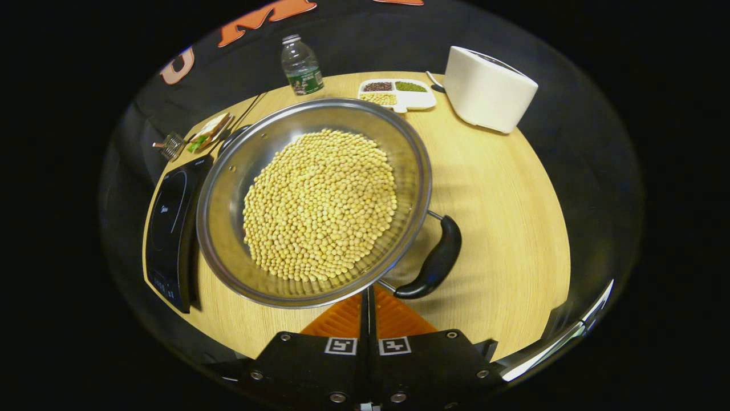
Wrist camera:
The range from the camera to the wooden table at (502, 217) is 18 cm.
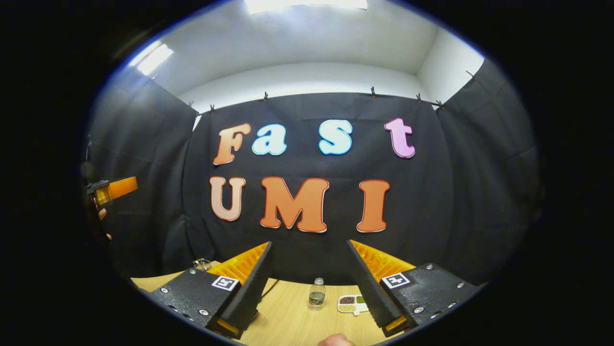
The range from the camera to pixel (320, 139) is 78 cm.
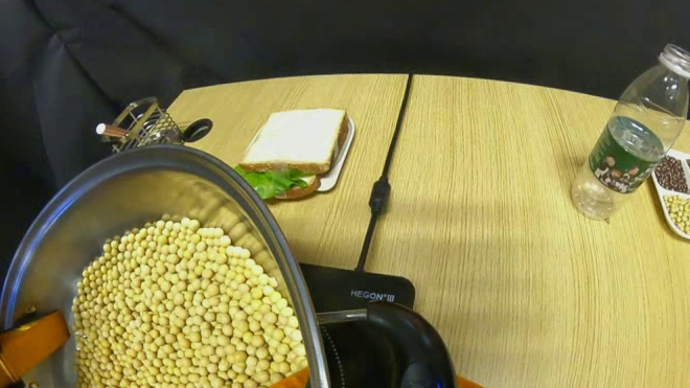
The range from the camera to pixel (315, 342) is 10 cm.
